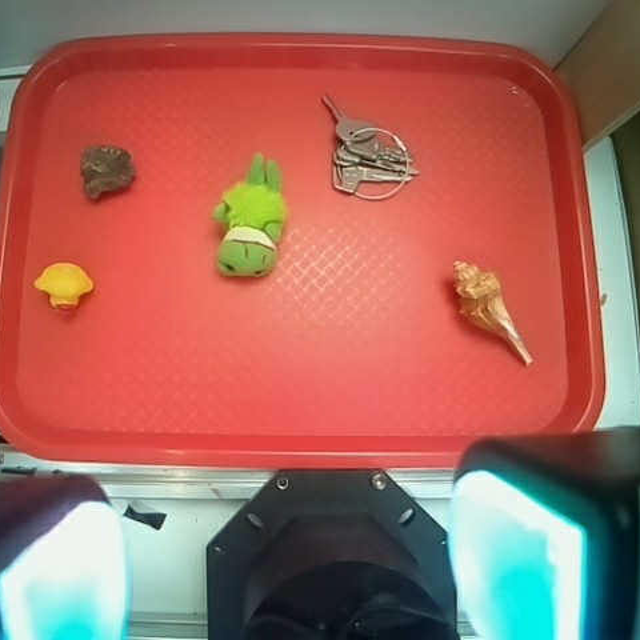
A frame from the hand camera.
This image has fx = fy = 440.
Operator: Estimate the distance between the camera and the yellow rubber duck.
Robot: 0.27 metres
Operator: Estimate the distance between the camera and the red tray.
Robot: 0.29 metres
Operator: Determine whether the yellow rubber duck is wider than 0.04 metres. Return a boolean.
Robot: False
